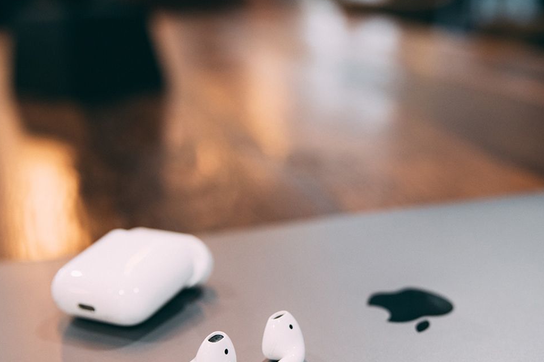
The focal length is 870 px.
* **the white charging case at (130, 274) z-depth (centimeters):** 28.6
